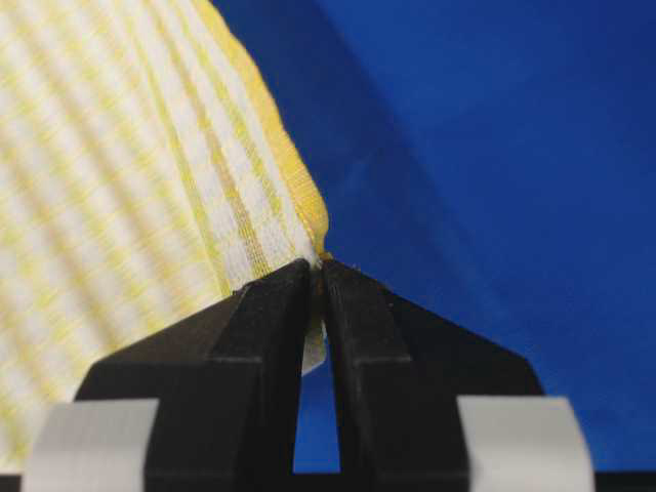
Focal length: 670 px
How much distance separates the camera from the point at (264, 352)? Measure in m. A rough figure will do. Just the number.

0.09

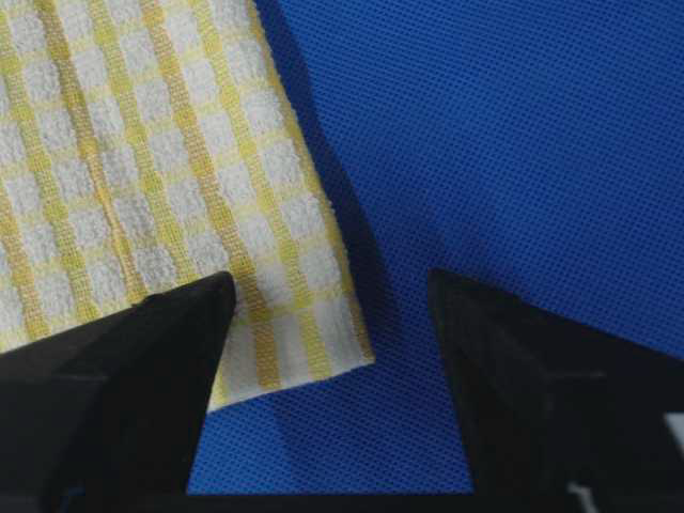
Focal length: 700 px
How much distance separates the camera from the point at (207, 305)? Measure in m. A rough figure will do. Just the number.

0.13

